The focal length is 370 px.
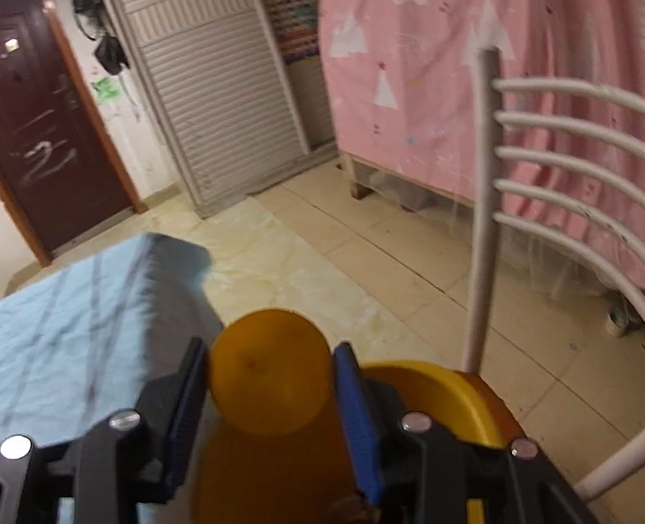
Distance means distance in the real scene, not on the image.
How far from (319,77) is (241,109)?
56.0 cm

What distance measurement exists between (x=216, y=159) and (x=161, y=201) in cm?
76.5

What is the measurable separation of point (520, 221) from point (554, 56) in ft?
2.465

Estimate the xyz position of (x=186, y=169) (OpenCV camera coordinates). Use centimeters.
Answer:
(-73.2, -51.4, 190.2)

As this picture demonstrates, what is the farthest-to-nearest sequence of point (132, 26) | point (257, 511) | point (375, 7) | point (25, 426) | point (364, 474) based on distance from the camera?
point (132, 26) > point (375, 7) > point (257, 511) > point (25, 426) > point (364, 474)

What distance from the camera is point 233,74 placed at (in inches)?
70.87

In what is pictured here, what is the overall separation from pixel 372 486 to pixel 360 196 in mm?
1831

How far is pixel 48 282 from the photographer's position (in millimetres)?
318

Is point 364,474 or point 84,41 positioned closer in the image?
point 364,474

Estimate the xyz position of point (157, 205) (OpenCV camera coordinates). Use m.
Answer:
(-1.164, -0.409, 2.452)

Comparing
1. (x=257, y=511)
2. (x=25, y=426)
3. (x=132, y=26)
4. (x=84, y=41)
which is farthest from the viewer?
(x=84, y=41)

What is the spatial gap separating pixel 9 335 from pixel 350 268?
4.152 feet

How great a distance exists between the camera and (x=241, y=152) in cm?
203.0

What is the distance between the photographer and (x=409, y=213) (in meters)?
1.651

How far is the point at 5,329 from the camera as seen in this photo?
0.268 metres

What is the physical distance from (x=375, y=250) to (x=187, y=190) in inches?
44.96

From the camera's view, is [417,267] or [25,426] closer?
[25,426]

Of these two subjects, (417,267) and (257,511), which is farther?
(417,267)

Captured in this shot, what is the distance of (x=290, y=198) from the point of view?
202.2 cm

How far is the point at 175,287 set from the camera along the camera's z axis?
33.0 centimetres

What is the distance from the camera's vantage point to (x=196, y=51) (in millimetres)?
1638

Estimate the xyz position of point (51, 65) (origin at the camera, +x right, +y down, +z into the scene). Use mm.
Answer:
(-1702, -1306, 1688)

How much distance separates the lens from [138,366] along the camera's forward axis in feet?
0.678
